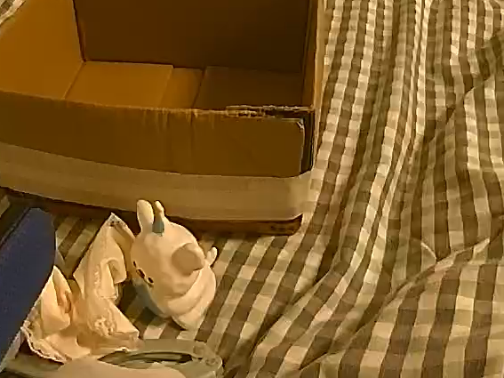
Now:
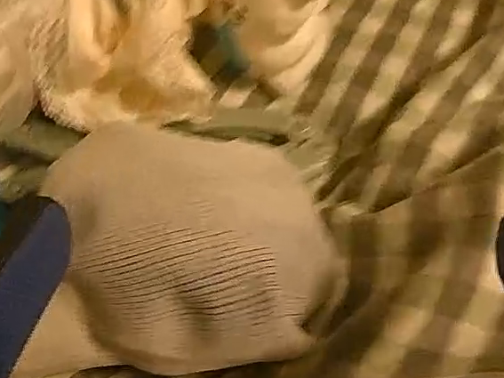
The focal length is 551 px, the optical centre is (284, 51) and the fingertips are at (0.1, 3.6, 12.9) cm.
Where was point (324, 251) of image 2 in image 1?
out of view
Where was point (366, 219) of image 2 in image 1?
out of view
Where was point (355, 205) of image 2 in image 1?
out of view
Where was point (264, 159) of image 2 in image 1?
out of view
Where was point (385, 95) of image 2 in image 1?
[256, 323]
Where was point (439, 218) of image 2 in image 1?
out of view
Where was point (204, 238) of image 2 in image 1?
out of view
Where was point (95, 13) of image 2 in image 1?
[55, 288]
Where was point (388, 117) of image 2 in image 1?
[258, 339]
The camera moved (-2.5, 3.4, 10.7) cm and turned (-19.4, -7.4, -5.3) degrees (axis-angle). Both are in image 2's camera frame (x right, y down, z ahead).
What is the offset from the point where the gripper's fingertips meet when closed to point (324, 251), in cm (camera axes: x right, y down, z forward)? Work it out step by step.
Same point in image 1: out of view, so can't triangulate
Estimated depth ~ 13.5 cm
Right of the camera ~ 1.0 cm
Down from the camera ~ 5.2 cm
From the fingertips = (right, down, depth) - fingertips = (1.0, 5.2, 13.5) - (0.1, 3.6, 12.9) = (0.9, 1.6, 0.6) cm
Would the fingertips close on that exact spot? maybe
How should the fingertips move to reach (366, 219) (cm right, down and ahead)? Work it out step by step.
Same point in image 1: out of view, so can't triangulate
Estimated depth ~ 15.8 cm
Right of the camera ~ 2.5 cm
Down from the camera ~ 5.0 cm
From the fingertips = (right, down, depth) - fingertips = (2.5, 5.0, 15.8) - (0.1, 3.6, 12.9) = (2.4, 1.4, 2.9) cm
Would the fingertips close on that exact spot? no
